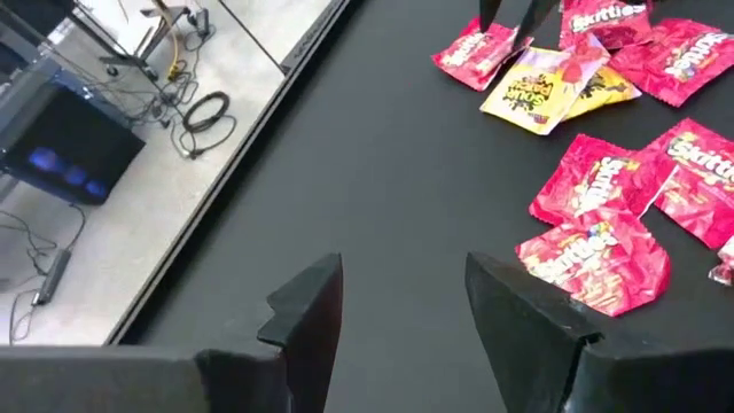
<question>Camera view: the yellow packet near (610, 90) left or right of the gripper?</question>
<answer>right</answer>
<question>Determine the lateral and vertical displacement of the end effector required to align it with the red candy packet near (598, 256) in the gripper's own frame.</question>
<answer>14.8 cm to the right, 6.3 cm down</answer>
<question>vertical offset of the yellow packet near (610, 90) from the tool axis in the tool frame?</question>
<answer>4.5 cm up</answer>
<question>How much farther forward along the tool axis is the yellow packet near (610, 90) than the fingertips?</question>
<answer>23.4 cm</answer>
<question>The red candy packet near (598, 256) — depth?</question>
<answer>25.7 cm</answer>
